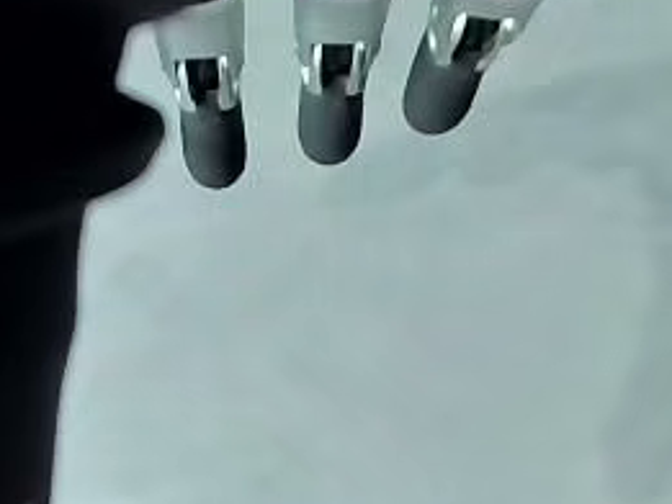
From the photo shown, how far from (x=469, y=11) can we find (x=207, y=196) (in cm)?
12.6

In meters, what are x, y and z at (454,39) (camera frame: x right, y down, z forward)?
(0.021, -0.038, 0.148)

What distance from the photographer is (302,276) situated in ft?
0.766

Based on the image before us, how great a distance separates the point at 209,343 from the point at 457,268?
0.077 m

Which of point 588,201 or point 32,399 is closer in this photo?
point 32,399

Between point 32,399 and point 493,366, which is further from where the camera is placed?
point 493,366

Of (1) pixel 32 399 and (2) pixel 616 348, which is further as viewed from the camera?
(2) pixel 616 348

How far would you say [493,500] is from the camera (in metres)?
0.208

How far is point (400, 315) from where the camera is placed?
0.231 meters

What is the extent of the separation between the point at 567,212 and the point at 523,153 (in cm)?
2.4

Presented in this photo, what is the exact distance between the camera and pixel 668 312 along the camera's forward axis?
238mm

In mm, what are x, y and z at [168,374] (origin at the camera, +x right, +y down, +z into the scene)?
(-48, 35, 215)

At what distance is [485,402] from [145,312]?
0.330 ft

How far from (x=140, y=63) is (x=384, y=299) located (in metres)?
0.117

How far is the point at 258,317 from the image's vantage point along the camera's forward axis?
22.6 centimetres

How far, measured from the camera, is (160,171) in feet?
0.810

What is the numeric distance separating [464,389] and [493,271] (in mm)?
39

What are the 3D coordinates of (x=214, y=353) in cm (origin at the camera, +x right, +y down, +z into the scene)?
(-3.5, 2.9, 22.0)

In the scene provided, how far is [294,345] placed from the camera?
0.733ft

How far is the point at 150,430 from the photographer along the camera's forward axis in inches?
8.17

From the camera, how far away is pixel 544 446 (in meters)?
0.216
